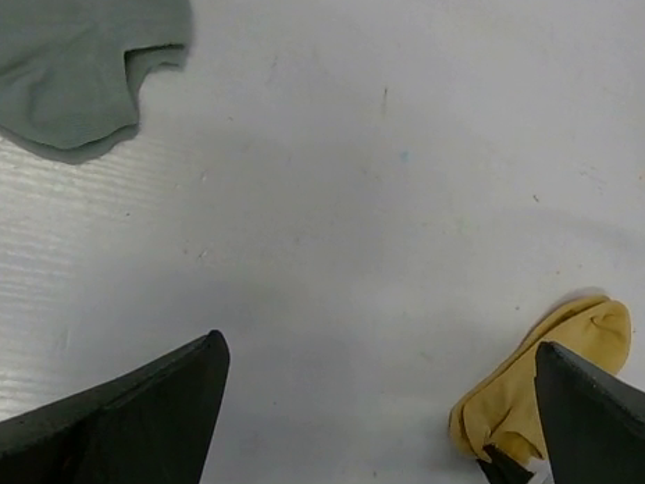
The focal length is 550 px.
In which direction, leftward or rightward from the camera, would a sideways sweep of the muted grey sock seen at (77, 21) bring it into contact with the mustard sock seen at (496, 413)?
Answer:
Rightward
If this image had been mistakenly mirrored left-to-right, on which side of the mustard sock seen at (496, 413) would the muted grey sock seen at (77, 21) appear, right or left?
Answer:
Right
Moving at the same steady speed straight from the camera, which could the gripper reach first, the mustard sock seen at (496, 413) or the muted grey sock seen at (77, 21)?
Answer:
The muted grey sock
